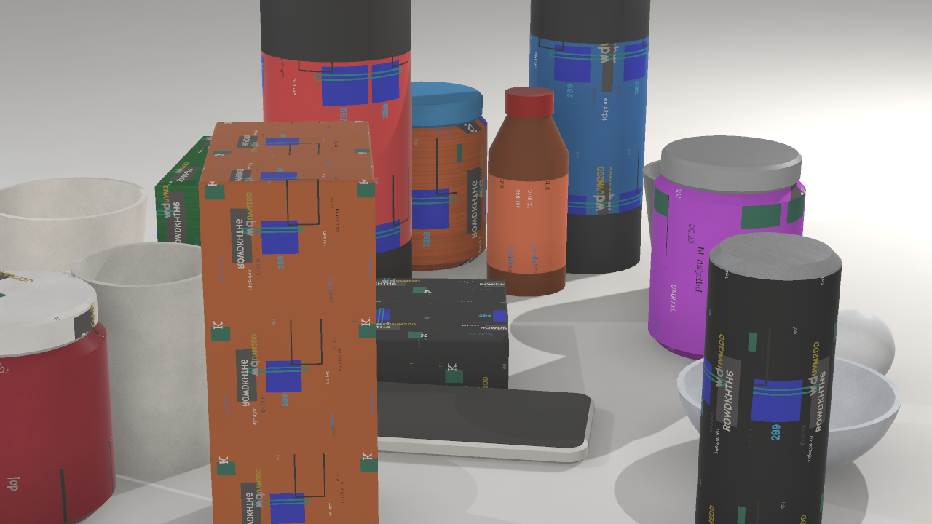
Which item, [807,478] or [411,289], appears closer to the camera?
[807,478]

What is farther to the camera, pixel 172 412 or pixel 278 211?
pixel 172 412

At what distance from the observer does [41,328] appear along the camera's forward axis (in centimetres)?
68.9

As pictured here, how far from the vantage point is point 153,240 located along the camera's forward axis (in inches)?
44.61

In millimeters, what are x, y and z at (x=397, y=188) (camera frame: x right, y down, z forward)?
(-41, -43, 975)

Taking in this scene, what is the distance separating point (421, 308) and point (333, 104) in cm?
12.8

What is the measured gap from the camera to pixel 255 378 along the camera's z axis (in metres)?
0.63

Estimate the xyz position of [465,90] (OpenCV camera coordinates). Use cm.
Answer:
(0.0, -11.2, 108.2)

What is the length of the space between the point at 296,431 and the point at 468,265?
0.46m

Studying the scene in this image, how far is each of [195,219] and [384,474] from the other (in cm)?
28.4

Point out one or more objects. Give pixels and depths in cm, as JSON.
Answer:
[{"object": "bottle", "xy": [528, 196], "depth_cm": 100.5}, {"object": "phone", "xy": [483, 422], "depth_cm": 81.7}]

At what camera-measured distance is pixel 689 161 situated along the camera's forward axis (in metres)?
0.89

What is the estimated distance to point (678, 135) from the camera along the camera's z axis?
1.44 meters

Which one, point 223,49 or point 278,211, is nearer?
point 278,211

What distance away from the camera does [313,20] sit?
3.040 feet

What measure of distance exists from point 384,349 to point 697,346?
0.18 m

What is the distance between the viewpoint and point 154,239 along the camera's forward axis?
1135 mm

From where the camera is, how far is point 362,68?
937 mm
